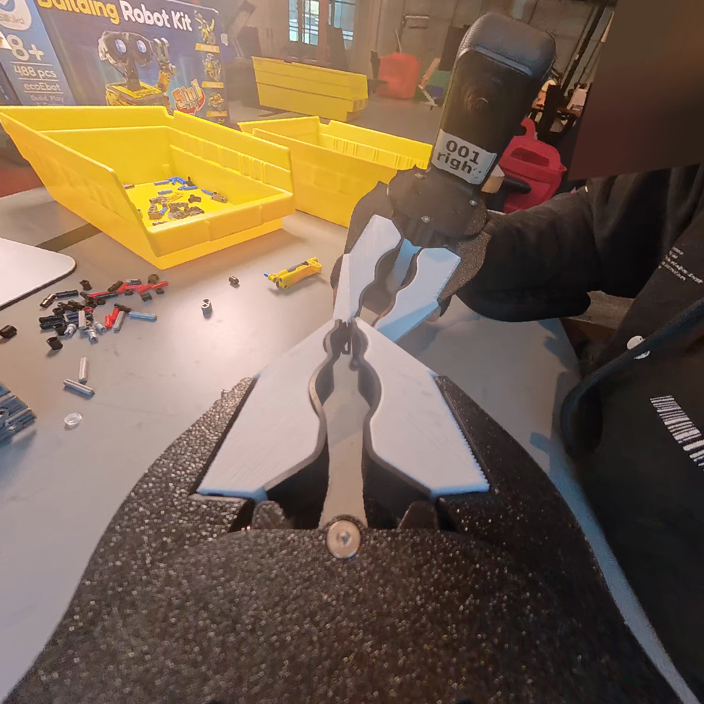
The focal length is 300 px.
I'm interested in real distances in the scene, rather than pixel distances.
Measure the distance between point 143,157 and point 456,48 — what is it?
15.877 ft

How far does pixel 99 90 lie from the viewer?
43.0 centimetres

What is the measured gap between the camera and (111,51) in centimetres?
41.9

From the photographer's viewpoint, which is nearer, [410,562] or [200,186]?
[410,562]

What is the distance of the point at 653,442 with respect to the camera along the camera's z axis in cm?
16.9

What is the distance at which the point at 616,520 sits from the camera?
180 millimetres

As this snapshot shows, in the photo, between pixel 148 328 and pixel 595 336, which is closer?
pixel 148 328

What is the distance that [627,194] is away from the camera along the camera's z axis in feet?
0.876

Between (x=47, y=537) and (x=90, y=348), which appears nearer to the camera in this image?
(x=47, y=537)

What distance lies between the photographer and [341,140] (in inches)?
22.81

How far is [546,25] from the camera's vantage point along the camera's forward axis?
4133mm

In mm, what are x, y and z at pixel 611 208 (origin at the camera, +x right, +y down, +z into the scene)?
(251, -139, 285)

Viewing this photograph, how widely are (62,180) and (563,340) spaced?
1.977 ft

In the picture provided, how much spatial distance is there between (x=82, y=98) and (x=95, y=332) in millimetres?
418

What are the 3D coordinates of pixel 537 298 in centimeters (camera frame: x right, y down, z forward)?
(21.6, -6.2, 34.4)

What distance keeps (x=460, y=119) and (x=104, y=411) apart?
0.974 feet

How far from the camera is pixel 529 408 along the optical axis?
0.830ft

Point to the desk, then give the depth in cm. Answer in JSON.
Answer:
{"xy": [152, 400], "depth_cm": 21.6}
